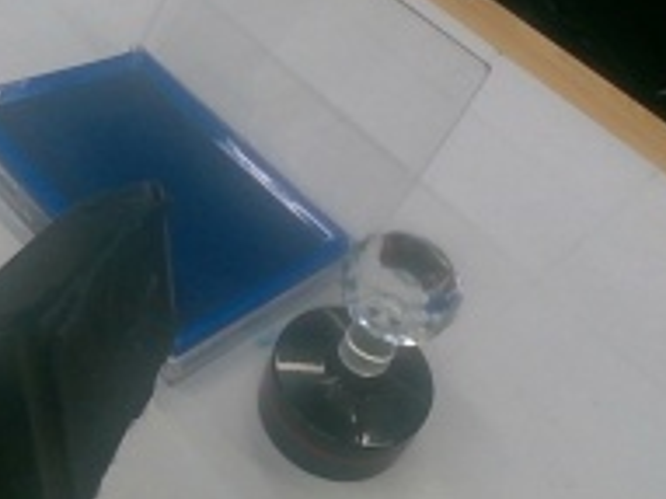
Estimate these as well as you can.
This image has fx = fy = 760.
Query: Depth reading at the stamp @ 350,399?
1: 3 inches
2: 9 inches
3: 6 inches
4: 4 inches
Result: 2
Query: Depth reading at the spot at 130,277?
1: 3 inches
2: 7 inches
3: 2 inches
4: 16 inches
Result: 1
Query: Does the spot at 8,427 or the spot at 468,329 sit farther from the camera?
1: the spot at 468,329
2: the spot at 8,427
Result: 1
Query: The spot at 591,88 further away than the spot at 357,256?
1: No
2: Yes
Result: 2
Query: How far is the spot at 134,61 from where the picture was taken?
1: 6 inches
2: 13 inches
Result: 2
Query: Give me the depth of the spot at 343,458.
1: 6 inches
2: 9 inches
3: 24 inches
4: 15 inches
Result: 2
